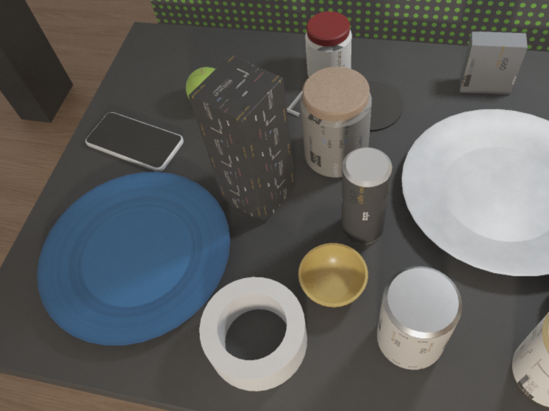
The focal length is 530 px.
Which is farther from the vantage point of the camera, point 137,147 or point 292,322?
point 137,147

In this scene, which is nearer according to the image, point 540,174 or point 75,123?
point 540,174

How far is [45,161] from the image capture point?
5.658 ft

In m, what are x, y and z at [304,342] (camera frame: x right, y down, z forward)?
(0.033, 0.149, 0.583)

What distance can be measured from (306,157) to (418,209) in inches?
6.53

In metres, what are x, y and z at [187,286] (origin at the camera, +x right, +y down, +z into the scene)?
(-0.106, 0.099, 0.653)

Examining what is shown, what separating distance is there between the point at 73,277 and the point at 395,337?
0.406 m

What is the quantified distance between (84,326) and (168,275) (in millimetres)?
113

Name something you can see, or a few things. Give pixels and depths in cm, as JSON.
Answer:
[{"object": "phone", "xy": [134, 141], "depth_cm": 79.3}, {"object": "plate", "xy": [133, 258], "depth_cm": 68.9}, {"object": "can", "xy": [364, 194], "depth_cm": 57.3}]

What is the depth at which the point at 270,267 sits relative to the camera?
2.186 ft

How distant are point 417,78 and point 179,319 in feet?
1.651

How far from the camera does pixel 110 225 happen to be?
72.0 cm

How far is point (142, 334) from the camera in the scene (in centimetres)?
62.0

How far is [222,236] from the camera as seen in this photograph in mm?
680

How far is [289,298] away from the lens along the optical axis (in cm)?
59.0

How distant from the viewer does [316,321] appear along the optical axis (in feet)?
2.041

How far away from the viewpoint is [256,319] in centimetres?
63.1
